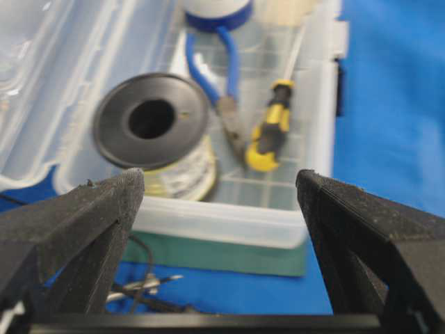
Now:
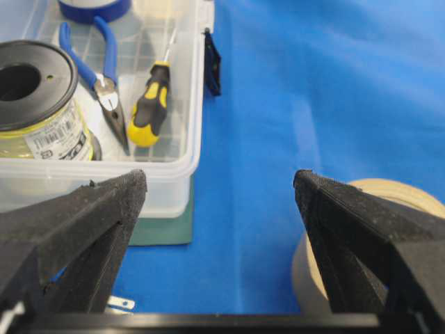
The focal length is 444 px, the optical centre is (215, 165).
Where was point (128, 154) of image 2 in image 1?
[246, 177]
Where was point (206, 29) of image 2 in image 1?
[337, 55]
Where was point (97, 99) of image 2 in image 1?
[219, 116]
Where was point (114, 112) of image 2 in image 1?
[234, 133]
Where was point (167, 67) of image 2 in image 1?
[290, 85]
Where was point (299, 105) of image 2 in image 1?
[427, 132]
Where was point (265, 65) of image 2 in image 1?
[392, 84]
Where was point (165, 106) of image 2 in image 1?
[287, 129]
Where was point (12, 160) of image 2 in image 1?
[148, 197]
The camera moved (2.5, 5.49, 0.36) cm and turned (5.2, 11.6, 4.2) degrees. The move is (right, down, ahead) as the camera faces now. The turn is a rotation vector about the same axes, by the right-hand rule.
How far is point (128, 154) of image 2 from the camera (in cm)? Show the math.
Match in image 1: (246, 177)
Lens distortion: small
Corrected for the turn = (246, 177) rotated by (-5.2, -11.6, -4.2) degrees = (158, 219)
Parallax in y = 219 - 154 = 65 px
Pixels from centre = 219 - 165 = 54 px
Depth = (focal length · move down - pixels from centre · move ahead) / parallax = (444 · 5.49 - 54 · 0.36) / 65 = (2437.56 - 19.44) / 65 = 2418.12 / 65 = 37.2 cm
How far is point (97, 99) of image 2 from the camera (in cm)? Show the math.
Match in image 1: (219, 116)
Lens distortion: small
Corrected for the turn = (219, 116) rotated by (-5.2, -11.6, -4.2) degrees = (126, 159)
Parallax in y = 159 - 99 = 60 px
Pixels from centre = 159 - 165 = -6 px
Depth = (focal length · move down - pixels from centre · move ahead) / parallax = (444 · 5.49 - (-6) · 0.36) / 60 = (2437.56 - (-2.16)) / 60 = 2439.72 / 60 = 40.7 cm
